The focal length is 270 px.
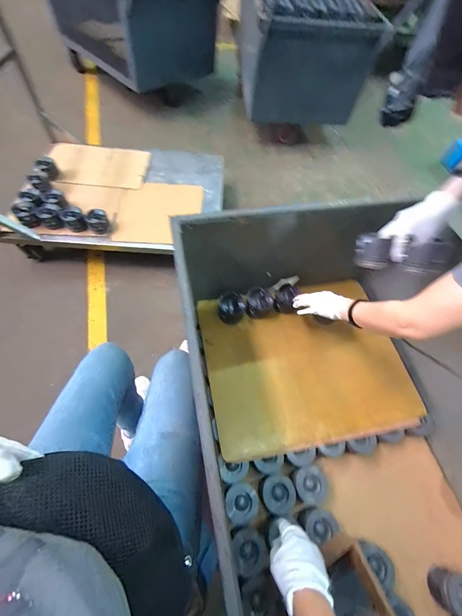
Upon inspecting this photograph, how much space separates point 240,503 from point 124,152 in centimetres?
169.6

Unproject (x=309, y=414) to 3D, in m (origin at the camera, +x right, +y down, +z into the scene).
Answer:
(0.232, 0.314, 0.786)

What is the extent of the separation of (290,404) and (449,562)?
53.8 centimetres

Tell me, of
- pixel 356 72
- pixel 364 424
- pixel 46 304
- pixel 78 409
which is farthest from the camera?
pixel 356 72

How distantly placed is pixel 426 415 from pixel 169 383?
81.8 cm

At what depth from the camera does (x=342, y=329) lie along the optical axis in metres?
0.877

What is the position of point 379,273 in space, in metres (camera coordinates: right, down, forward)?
(0.562, -0.130, 1.006)

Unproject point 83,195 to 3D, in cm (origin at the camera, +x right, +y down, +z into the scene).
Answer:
(-78.1, -59.3, 140.5)

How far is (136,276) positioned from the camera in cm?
130.6

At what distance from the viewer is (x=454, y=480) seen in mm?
788

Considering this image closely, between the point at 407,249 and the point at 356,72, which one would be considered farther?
the point at 356,72

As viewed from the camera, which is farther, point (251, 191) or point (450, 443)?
point (251, 191)

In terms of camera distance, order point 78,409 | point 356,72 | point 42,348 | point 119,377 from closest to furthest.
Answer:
point 78,409 < point 119,377 < point 42,348 < point 356,72

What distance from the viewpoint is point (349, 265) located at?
0.936 metres

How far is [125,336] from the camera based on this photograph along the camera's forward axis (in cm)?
132.4

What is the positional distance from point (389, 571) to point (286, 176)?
6.537 ft

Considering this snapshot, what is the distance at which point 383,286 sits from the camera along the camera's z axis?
39.91 inches

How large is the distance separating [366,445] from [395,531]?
246 mm

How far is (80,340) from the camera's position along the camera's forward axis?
1.232 m

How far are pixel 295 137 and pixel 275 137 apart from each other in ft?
0.602

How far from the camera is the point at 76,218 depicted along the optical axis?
119.2 centimetres

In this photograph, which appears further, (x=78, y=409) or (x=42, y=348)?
(x=42, y=348)

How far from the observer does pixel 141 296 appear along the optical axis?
51.98 inches
